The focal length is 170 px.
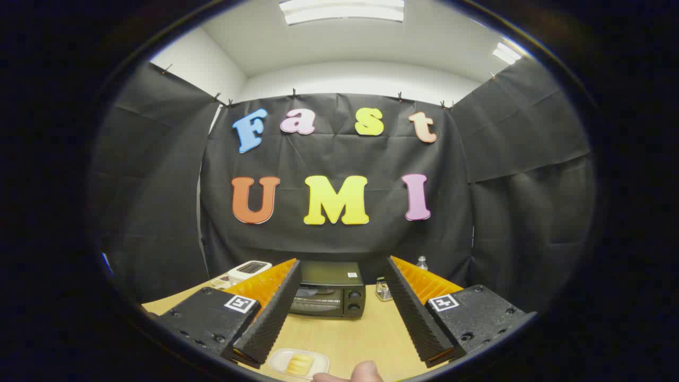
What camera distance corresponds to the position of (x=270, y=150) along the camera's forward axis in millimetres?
973

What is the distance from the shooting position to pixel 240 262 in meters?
0.810

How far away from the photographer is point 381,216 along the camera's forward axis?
90.8cm

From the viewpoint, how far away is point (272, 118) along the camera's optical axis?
1019 mm

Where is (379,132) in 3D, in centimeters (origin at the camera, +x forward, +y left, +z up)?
(103.4, -23.0, 48.7)

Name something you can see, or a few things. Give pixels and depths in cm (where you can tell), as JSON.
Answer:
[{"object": "food", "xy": [300, 364]}, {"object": "toaster oven", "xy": [331, 289], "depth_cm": 42.4}]

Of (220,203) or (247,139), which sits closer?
(220,203)

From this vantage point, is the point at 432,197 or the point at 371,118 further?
the point at 371,118

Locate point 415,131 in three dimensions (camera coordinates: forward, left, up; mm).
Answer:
(1036, -485, 523)

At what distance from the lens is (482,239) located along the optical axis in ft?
2.504

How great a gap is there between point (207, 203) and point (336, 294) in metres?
0.957

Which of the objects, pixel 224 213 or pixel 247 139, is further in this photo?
pixel 247 139

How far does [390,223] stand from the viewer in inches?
35.02

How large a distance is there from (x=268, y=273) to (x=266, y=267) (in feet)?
2.049

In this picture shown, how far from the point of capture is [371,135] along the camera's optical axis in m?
1.029

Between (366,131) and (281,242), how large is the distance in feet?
2.974

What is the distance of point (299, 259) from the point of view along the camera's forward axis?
0.826 meters

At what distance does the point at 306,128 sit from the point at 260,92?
97.5 cm
